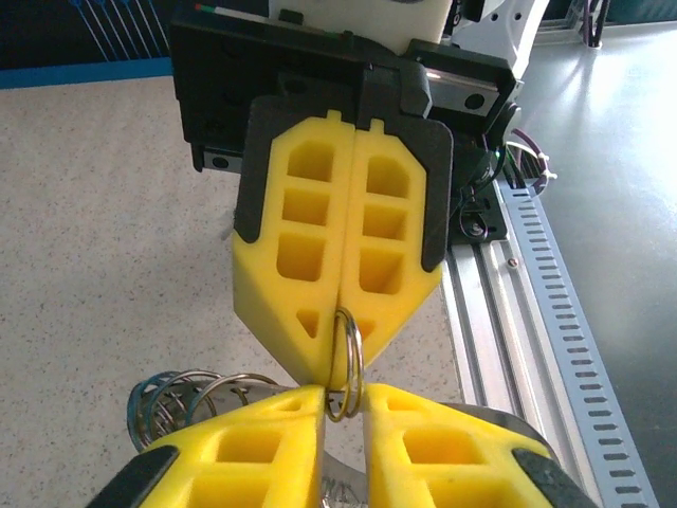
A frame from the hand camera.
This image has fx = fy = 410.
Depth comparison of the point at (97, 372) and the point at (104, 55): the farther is the point at (104, 55).
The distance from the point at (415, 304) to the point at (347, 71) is 6 centimeters.
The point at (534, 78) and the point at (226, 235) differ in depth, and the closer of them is the point at (226, 235).
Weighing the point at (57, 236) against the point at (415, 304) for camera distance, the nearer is the point at (415, 304).
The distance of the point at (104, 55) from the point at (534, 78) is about 68 centimeters.
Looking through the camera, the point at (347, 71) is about 11 centimeters away.
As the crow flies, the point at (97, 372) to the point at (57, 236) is 19 centimeters.
